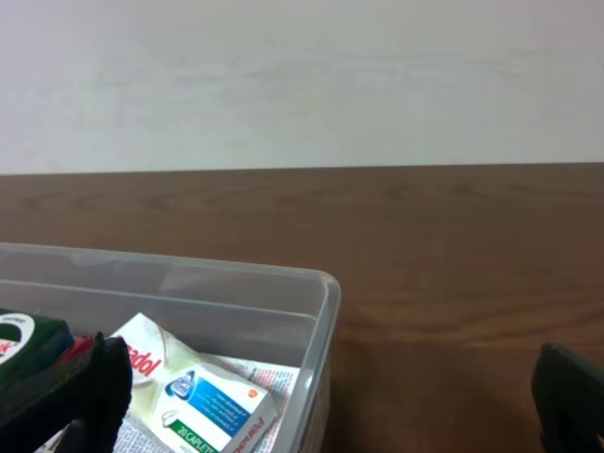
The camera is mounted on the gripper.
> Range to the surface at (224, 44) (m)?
0.554
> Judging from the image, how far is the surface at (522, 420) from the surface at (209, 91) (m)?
0.540
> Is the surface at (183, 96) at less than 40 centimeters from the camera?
Nope
